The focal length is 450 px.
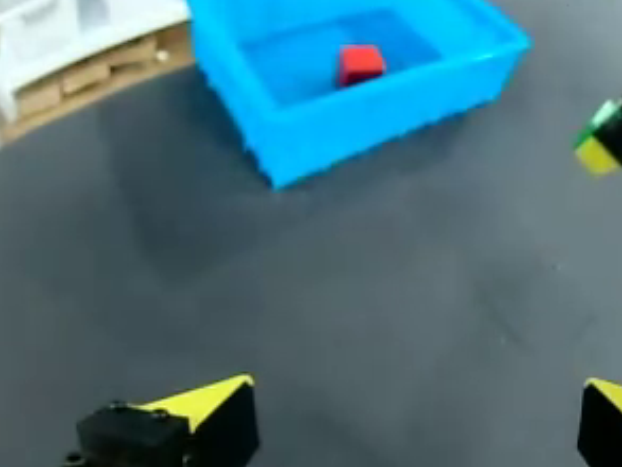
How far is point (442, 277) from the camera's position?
273 mm

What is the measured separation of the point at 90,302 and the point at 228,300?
8.8cm

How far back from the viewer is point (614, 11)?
0.520 m

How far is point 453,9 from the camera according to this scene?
349mm

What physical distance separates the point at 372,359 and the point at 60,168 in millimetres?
256

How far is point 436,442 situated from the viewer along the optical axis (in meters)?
0.222

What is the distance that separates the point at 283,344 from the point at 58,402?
0.465 feet

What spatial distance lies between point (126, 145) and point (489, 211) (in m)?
0.270

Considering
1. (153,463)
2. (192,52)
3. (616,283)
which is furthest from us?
(192,52)

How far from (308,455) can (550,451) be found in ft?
0.470

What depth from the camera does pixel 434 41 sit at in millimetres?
387

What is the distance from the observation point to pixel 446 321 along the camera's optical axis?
258mm

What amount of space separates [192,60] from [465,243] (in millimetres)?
1342

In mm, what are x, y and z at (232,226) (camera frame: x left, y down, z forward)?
(50, -4, 282)

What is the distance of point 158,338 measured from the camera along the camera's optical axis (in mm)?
242

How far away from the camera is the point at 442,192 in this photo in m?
0.306

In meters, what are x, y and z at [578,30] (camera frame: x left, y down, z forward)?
(-0.335, -0.269, 0.463)

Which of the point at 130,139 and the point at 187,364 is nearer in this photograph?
the point at 187,364

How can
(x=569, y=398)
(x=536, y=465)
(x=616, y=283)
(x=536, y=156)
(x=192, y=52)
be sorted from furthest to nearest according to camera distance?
(x=192, y=52), (x=536, y=156), (x=616, y=283), (x=569, y=398), (x=536, y=465)

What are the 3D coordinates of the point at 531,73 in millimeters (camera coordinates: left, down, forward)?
(-219, -166, 395)

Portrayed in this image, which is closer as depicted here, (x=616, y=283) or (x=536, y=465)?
(x=536, y=465)

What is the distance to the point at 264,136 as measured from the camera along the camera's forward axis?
0.262 meters

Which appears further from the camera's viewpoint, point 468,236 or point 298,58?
point 298,58
